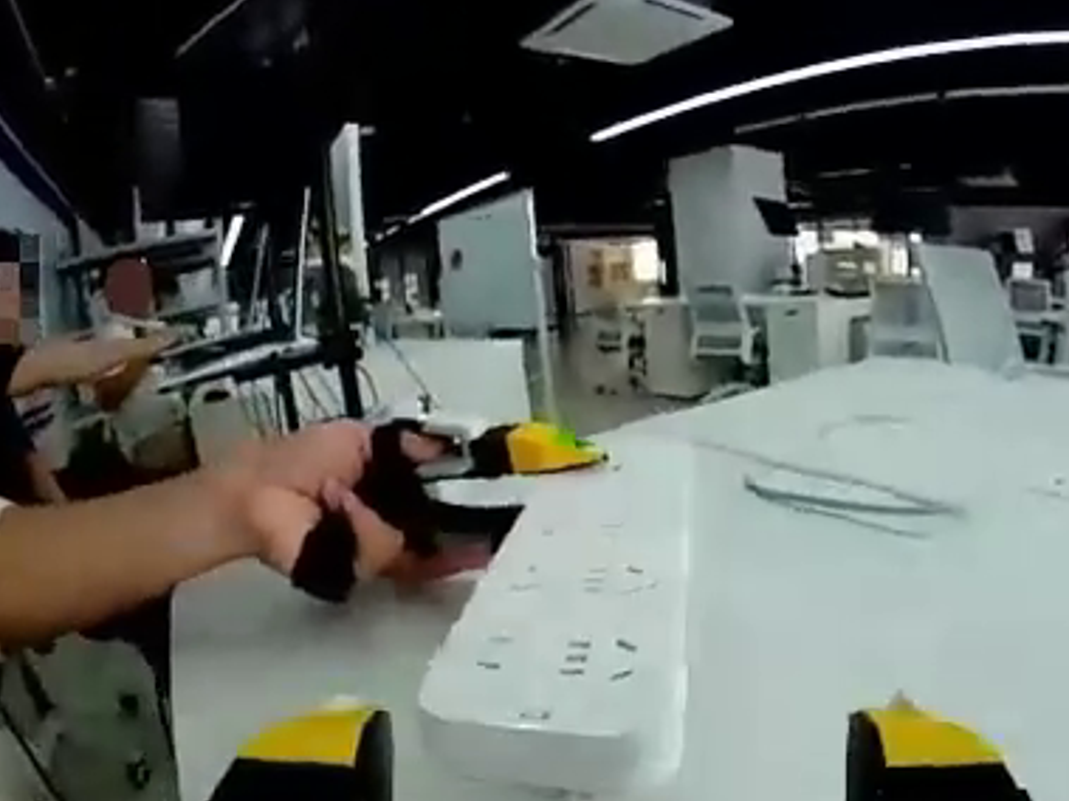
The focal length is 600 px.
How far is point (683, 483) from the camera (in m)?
0.282
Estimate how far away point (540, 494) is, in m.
0.273
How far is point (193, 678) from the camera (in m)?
0.249
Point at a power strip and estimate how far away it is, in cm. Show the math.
Location: (565, 633)
Edges: (459, 617), (688, 622)
Span in the image = √((688 - 459)² + (622 - 617)²) = 229 px
True span ≈ 7.2 cm
Depth = focal length · true span / span in the image = 600 · 7.2 / 229 = 18.9 cm
